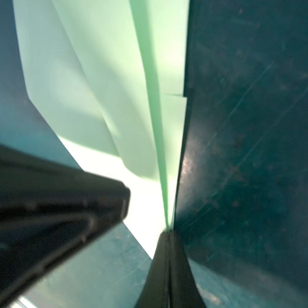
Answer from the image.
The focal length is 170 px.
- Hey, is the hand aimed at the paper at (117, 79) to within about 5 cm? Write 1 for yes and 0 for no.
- 0
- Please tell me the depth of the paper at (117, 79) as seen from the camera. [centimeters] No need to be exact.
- 8 cm
